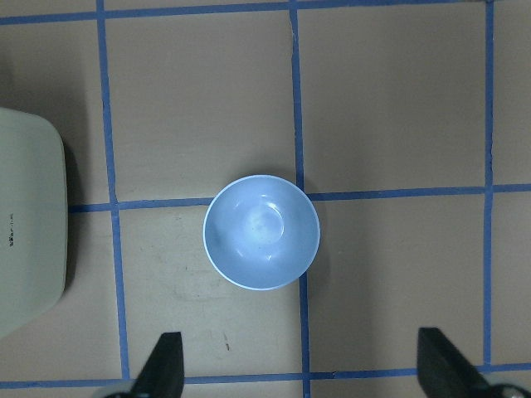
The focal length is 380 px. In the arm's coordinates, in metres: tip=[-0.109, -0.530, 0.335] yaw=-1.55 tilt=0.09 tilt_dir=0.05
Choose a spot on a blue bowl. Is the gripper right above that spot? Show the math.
Blue bowl: pixel (260, 227)
Spot straight below the gripper: (280, 239)
Gap right in the picture ≈ -0.025 m
Gap up in the picture ≈ 0.016 m
Picture right, in the arm's axes = (cos(yaw), sin(yaw)) = (cos(-1.55), sin(-1.55)) = (0.021, -1.000)
Picture up, in the arm's axes = (-sin(yaw), cos(yaw)) = (1.000, 0.021)
Move = gap right × picture right + gap up × picture up = -0.025 × (0.021, -1.000) + 0.016 × (1.000, 0.021) = (0.015, 0.025) m
Goal = tip + move = (-0.109, -0.530) + (0.015, 0.025) = (-0.094, -0.505) m
Distance to move = √(0.015² + 0.025²) = 0.029 m
Lined up (within 0.02 m)? 0.029 ≥ 0.02, so no
